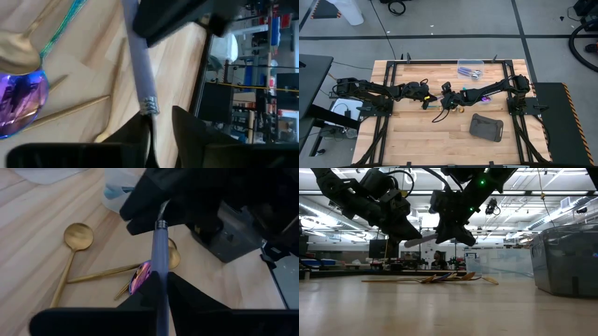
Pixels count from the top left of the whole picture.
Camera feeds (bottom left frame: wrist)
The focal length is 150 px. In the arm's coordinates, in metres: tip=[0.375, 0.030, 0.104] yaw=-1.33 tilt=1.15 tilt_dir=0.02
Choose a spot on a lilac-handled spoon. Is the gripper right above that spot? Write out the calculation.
Lilac-handled spoon: at (159, 256)
Where the gripper would land: (119, 325)
Gap right in the picture ~ -0.005 m (measured in the arm's xy plane; from this camera angle, the point appears right of the landing spot)
Gap up in the picture ~ 0.016 m
Picture right, in the arm's axes = (cos(yaw), sin(yaw)) = (cos(-1.33), sin(-1.33)) = (0.238, -0.971)
Picture up, in the arm's axes = (-sin(yaw), cos(yaw)) = (0.971, 0.238)
Move = gap right * picture right + gap up * picture up = -0.005 * (0.238, -0.971) + 0.016 * (0.971, 0.238) = (0.014, 0.009) m
Target = tip + move = (0.375, 0.030) + (0.014, 0.009) = (0.389, 0.039) m
Distance to move = sqrt(0.014**2 + 0.009**2) = 0.017 m
Lined up (within 0.02 m)? 0.017 < 0.02, so yes
